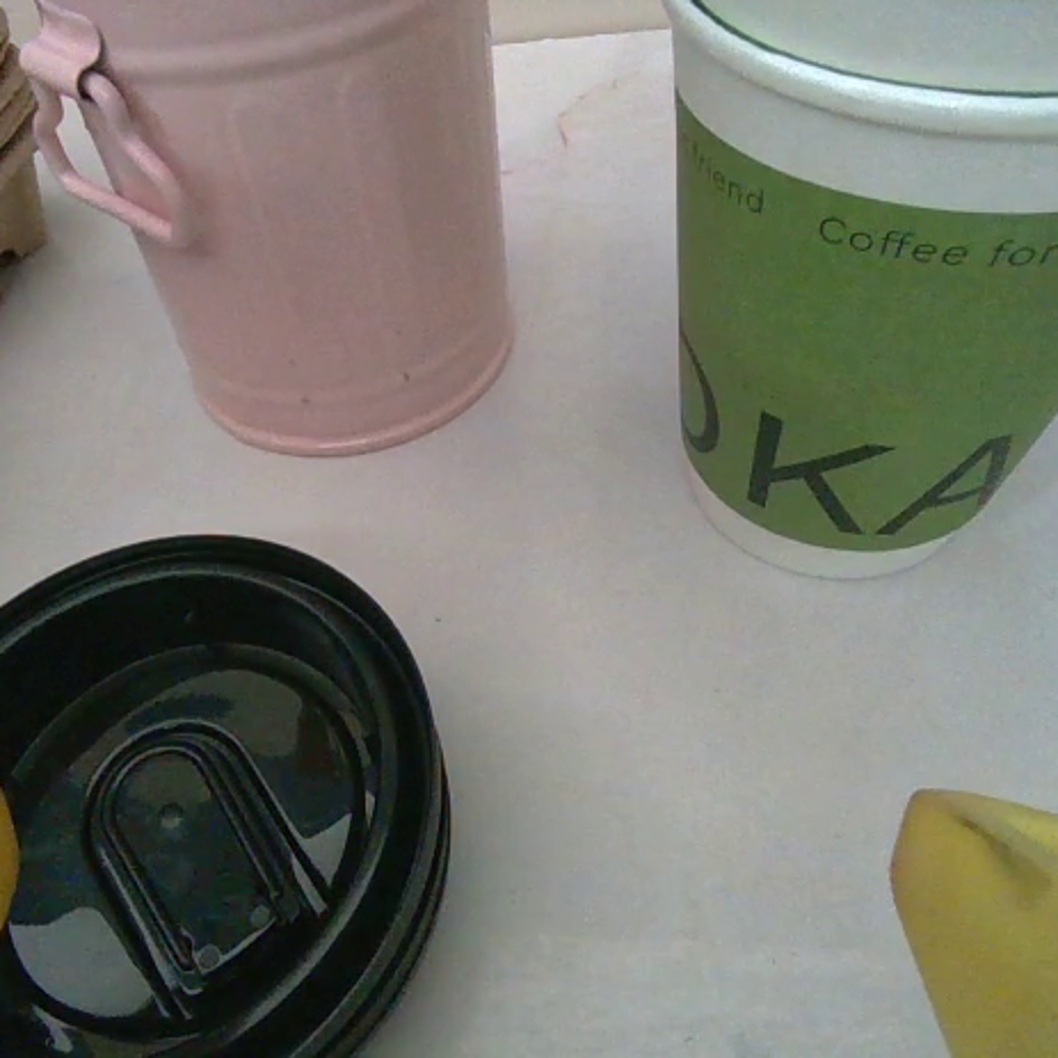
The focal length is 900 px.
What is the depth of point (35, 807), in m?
0.152
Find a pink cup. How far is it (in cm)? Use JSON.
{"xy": [289, 115], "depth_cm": 15.9}
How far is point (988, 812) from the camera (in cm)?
8.3
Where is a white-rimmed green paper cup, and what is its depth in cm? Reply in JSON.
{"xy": [917, 259], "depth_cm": 11.9}
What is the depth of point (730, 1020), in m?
0.140
